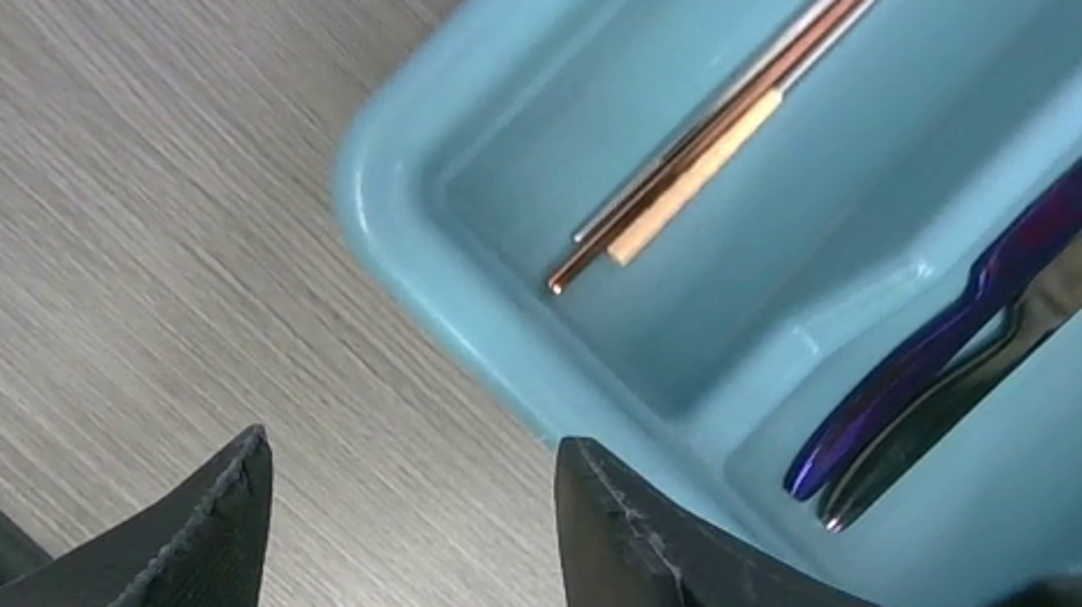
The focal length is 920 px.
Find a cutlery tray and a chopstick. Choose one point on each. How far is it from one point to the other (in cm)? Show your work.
Cutlery tray: pixel (917, 82), depth ≈ 31.6 cm
Chopstick: pixel (668, 182), depth ≈ 31.5 cm
Difference in the image plane ≈ 9.4 cm
Depth difference = 31.6 − 31.5 = 0.1 cm
Distance = √(difference in the image plane² + depth difference²) = √(9.4² + 0.1²) = 9.4 cm
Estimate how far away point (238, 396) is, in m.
0.32
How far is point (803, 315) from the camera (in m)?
0.27
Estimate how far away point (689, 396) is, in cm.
28.2
